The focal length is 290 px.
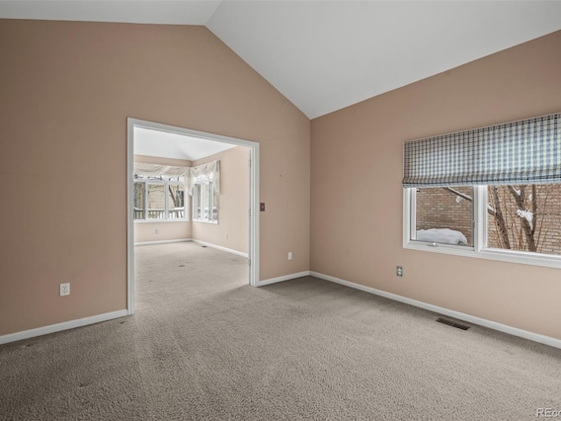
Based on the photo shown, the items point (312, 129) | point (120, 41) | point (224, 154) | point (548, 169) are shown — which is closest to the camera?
point (548, 169)

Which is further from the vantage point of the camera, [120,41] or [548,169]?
[120,41]

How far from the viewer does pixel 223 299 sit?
3655 mm

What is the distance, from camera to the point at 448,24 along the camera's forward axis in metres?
2.63

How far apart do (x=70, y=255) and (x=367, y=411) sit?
9.27ft

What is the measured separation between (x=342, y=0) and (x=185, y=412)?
11.5 ft

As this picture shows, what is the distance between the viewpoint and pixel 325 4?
9.36 ft

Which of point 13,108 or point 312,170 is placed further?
point 312,170

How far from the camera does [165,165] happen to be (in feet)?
28.5

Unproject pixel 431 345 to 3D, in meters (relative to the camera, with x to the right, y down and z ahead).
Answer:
(1.28, 1.15, 2.49)

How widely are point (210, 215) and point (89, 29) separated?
5.87m

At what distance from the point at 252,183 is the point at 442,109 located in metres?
2.49

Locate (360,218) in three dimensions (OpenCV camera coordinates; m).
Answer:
(1.11, 0.11, 4.02)

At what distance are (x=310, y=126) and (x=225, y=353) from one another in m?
3.61

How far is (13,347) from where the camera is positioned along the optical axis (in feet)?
8.09

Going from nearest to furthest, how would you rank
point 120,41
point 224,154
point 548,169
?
point 548,169 → point 120,41 → point 224,154

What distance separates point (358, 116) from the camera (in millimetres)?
4016

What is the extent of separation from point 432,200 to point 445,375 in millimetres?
1930

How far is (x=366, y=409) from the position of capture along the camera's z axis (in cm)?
172

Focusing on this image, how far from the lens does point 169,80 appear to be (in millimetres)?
3382

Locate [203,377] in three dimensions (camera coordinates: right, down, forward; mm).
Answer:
(-529, 1154, 2051)

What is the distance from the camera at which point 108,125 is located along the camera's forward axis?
299cm

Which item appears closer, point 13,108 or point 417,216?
point 13,108
